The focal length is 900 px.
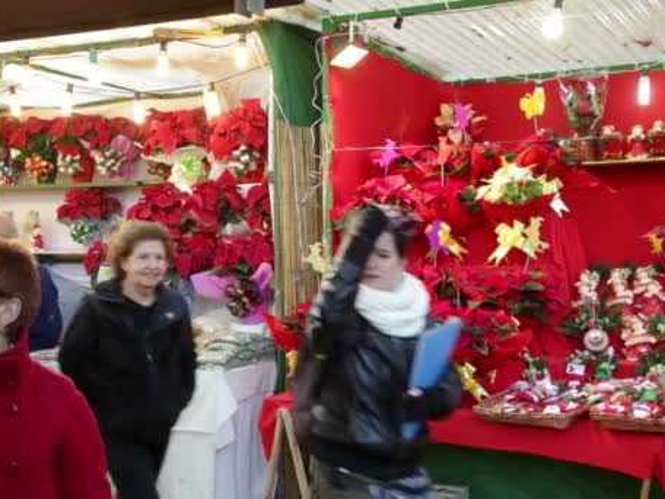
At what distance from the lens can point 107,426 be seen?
3296 mm

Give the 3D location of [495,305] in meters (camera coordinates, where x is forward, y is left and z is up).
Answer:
(4.39, -0.79, -0.27)

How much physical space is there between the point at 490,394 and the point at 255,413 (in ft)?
4.10

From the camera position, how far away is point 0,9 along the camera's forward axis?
188 cm

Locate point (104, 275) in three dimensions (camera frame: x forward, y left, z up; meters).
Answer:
(5.20, 1.32, -0.15)

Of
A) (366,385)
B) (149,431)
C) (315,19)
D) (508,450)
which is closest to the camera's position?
(366,385)

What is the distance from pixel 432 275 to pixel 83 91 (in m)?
2.85

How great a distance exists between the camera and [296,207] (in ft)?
15.8

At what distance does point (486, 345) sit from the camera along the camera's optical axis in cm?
408

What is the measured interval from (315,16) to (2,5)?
122 inches

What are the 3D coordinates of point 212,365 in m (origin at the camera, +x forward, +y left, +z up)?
(4.50, 0.60, -0.58)

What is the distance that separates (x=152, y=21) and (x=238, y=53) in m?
2.94

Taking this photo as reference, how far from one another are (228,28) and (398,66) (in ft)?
3.91

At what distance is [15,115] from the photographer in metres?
5.97

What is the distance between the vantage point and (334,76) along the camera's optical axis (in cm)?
487

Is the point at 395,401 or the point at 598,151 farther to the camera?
the point at 598,151

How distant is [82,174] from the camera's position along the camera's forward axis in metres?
5.82

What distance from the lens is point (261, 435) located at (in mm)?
4589

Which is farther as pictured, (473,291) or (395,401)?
(473,291)

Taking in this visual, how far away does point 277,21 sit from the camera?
4708mm

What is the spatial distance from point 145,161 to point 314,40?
1.43 meters

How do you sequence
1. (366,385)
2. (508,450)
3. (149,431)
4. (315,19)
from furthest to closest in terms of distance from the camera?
(315,19)
(508,450)
(149,431)
(366,385)

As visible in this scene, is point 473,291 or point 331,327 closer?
point 331,327
